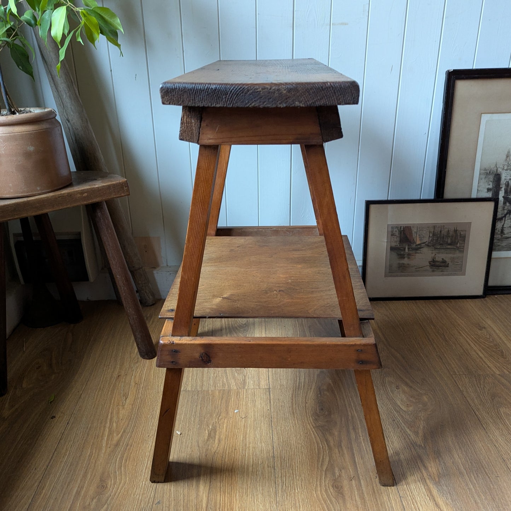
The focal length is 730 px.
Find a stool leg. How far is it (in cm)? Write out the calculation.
Location: (344, 298)
Opposite edges: (311, 147), (388, 484)
Apparent size = √((388 - 311)² + (484 - 147)²) = 346 px
Real size ≈ 45.8 cm
Distance from the camera = focal length · real size / apparent size = 730 · 45.8 / 346 = 96.6 cm
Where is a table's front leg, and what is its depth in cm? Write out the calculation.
Location: (186, 299)
Opposite edges: (158, 480), (212, 145)
Apparent size = √((212 - 158)² + (480 - 145)²) = 339 px
Real size ≈ 45.0 cm
Distance from the camera = focal length · real size / apparent size = 730 · 45.0 / 339 = 96.9 cm
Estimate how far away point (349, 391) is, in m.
1.23
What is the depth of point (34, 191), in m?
1.15
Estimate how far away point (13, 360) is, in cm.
132.5
